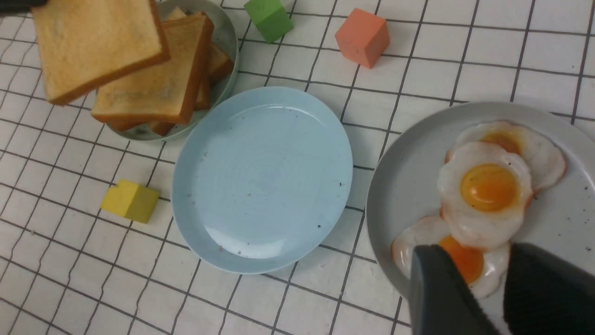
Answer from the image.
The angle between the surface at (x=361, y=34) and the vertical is 89°.
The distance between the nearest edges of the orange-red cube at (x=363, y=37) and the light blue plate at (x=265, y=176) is 2.1 in.
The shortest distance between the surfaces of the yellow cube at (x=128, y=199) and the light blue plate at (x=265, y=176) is 1.0 in.
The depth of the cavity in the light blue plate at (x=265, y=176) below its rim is 0.6 in.
